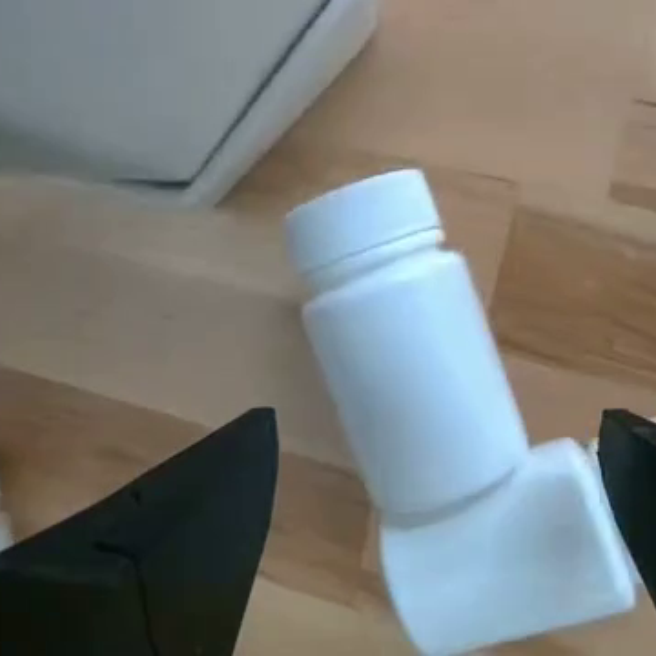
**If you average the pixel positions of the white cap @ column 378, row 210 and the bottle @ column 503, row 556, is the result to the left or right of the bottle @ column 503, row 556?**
Left.

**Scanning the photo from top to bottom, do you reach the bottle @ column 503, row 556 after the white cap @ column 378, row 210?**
Yes.

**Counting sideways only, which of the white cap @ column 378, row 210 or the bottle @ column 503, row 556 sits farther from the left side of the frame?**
The bottle.

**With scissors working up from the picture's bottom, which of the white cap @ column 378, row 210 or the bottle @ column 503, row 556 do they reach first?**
The bottle.

